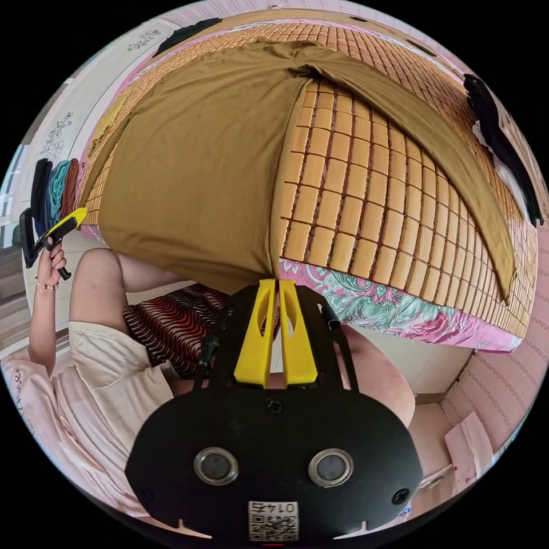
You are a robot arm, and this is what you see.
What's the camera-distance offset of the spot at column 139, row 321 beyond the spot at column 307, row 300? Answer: The additional distance from the camera to the spot at column 139, row 321, beyond the spot at column 307, row 300, is 17 cm.
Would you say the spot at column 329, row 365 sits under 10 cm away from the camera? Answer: yes
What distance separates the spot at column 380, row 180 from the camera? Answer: The spot at column 380, row 180 is at a depth of 12 cm.
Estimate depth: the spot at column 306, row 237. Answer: The camera is separated from the spot at column 306, row 237 by 15 cm.
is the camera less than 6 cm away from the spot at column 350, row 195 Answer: no
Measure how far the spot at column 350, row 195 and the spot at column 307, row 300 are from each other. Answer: Taking depth into account, the spot at column 350, row 195 and the spot at column 307, row 300 are 12 cm apart.
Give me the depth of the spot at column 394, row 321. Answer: The spot at column 394, row 321 has a depth from the camera of 16 cm.
